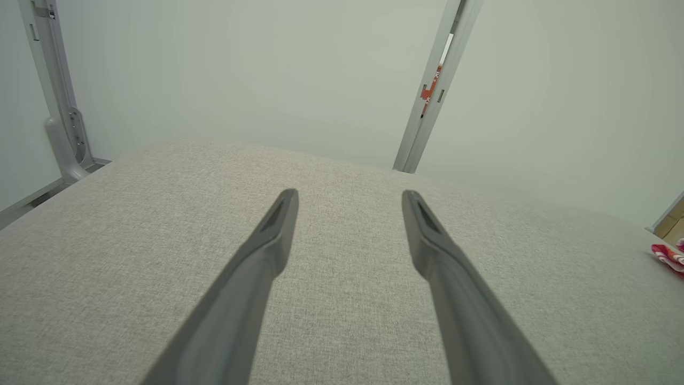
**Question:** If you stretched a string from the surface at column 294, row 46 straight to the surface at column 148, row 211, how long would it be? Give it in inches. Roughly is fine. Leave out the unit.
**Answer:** 22

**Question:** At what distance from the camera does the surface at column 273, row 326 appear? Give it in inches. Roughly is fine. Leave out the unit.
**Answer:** 8

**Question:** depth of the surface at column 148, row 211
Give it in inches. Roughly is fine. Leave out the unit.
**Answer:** 11

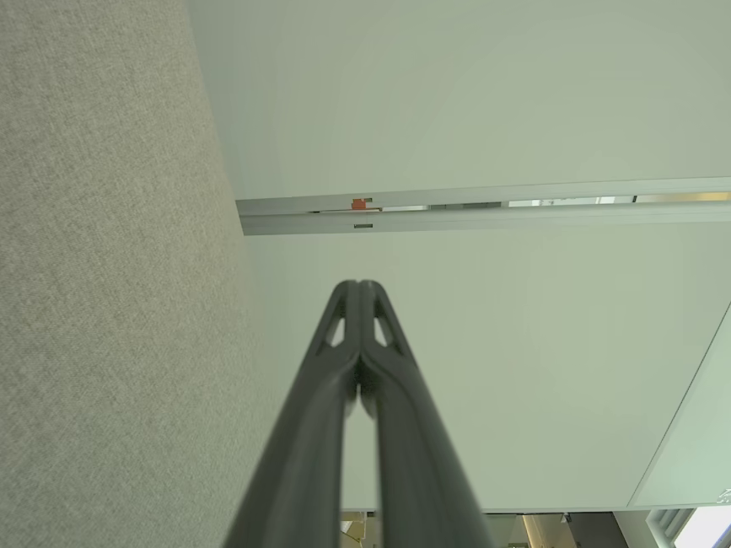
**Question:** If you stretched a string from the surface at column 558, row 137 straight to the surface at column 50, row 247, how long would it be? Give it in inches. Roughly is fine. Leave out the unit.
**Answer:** 28

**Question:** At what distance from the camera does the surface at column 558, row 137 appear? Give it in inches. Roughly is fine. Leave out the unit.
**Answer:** 27

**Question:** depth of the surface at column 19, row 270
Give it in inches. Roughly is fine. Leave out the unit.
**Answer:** 6

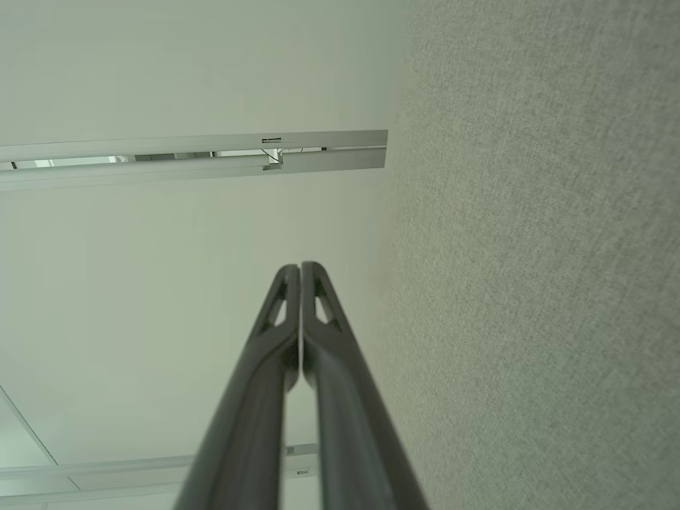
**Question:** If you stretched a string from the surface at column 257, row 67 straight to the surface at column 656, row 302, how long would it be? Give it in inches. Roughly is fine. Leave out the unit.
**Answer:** 25

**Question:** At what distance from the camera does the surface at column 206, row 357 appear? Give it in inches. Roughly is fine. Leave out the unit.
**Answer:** 38

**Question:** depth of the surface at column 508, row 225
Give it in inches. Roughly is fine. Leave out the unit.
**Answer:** 8

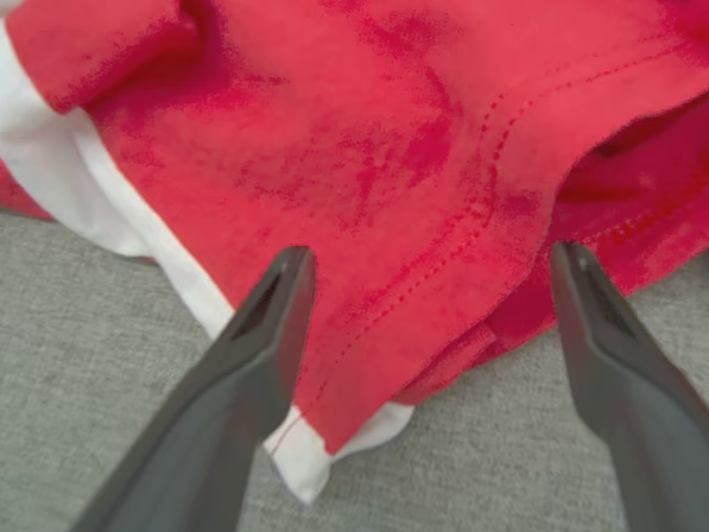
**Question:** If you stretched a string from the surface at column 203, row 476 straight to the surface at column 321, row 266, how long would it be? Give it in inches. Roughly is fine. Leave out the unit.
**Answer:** 2

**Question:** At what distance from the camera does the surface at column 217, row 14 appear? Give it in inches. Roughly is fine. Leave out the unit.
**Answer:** 5

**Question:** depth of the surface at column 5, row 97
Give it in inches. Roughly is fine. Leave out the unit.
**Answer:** 5

